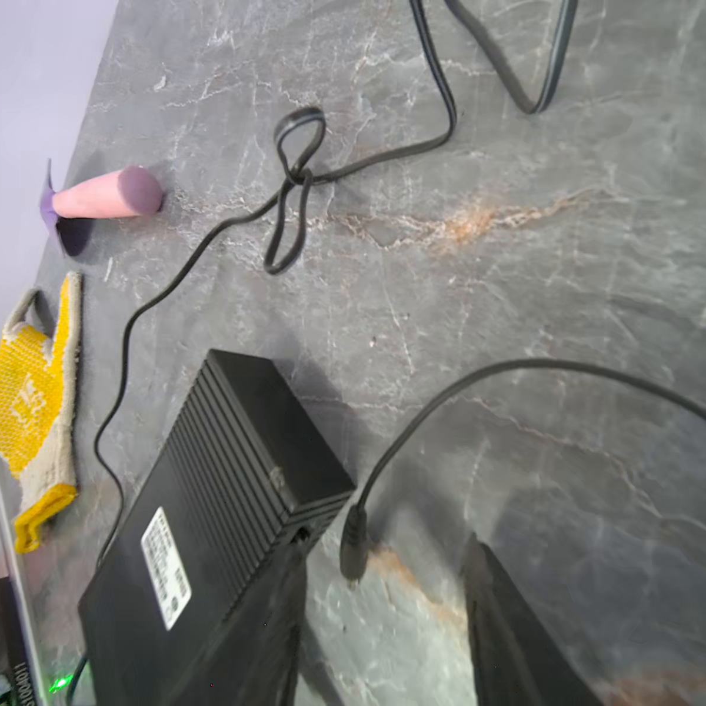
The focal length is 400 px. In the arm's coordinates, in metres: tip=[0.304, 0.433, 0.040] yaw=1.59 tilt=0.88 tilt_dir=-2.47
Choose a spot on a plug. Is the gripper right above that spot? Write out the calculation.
Plug: at (356, 544)
Spot straight below the gripper: (432, 539)
Offset right in the picture ~ -0.027 m
Offset up in the picture ~ -0.004 m
Picture right, in the arm's axes = (cos(yaw), sin(yaw)) = (cos(1.59), sin(1.59)) = (-0.019, 1.000)
Picture up, in the arm's axes = (-sin(yaw), cos(yaw)) = (-1.000, -0.019)
Move = offset right * picture right + offset up * picture up = -0.027 * (-0.019, 1.000) + (-0.004) * (-1.000, -0.019) = (0.005, -0.027) m
New position = tip + move = (0.304, 0.433) + (0.005, -0.027) = (0.309, 0.406) m
Length of the move = sqrt(0.005**2 + (-0.027)**2) = 0.027 m
Lined up (within 0.02 m)? 0.027 >= 0.02, so no
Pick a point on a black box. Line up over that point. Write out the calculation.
Black box: at (228, 488)
Spot straight below the gripper: (432, 539)
Offset right in the picture ~ -0.060 m
Offset up in the picture ~ 0.012 m
Picture right, in the arm's axes = (cos(yaw), sin(yaw)) = (cos(1.59), sin(1.59)) = (-0.019, 1.000)
Picture up, in the arm's axes = (-sin(yaw), cos(yaw)) = (-1.000, -0.019)
Move = offset right * picture right + offset up * picture up = -0.060 * (-0.019, 1.000) + 0.012 * (-1.000, -0.019) = (-0.011, -0.060) m
New position = tip + move = (0.304, 0.433) + (-0.011, -0.060) = (0.293, 0.373) m
Length of the move = sqrt((-0.011)**2 + (-0.060)**2) = 0.061 m
Already lined up (within 0.02 m)? 0.061 >= 0.02, so no
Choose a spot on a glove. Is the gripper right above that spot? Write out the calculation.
Glove: at (28, 403)
Spot straight below the gripper: (432, 539)
Offset right in the picture ~ -0.351 m
Offset up in the picture ~ 0.046 m
Picture right, in the arm's axes = (cos(yaw), sin(yaw)) = (cos(1.59), sin(1.59)) = (-0.019, 1.000)
Picture up, in the arm's axes = (-sin(yaw), cos(yaw)) = (-1.000, -0.019)
Move = offset right * picture right + offset up * picture up = -0.351 * (-0.019, 1.000) + 0.046 * (-1.000, -0.019) = (-0.039, -0.352) m
New position = tip + move = (0.304, 0.433) + (-0.039, -0.352) = (0.265, 0.081) m
Length of the move = sqrt((-0.039)**2 + (-0.352)**2) = 0.354 m
Lined up (within 0.02 m)? 0.354 >= 0.02, so no
